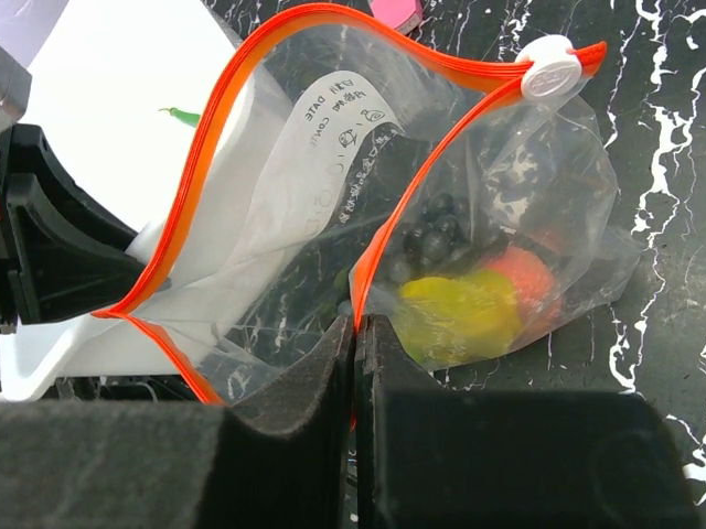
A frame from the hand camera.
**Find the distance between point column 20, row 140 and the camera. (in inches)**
Around 10.4 inches.

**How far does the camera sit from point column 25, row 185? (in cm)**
Around 24.7 centimeters.

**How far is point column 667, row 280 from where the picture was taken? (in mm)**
Around 296 millimeters.

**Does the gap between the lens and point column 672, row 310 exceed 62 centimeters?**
No.

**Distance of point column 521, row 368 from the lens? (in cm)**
Around 33.9 centimeters.

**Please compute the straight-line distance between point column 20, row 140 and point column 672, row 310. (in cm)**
Around 39.3 centimeters.

